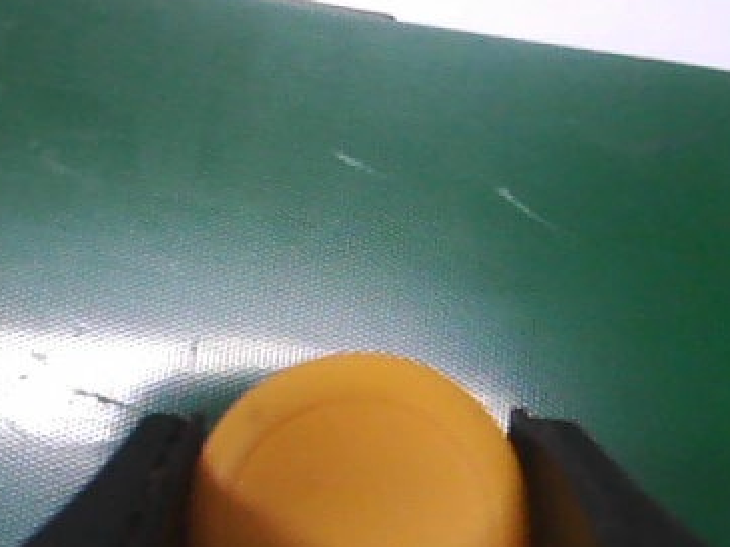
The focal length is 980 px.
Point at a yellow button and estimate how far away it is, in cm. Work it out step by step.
Location: (361, 521)
Endpoints: (189, 542), (528, 542)
Size in pixels = 528 - 189 = 339 px
Physical size ≈ 3.7 cm
Depth = focal length × physical size / size in pixels = 980 × 3.7 / 339 = 10.7 cm
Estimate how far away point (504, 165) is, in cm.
19.1
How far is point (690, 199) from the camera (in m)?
0.193
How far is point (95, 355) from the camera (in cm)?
17.9
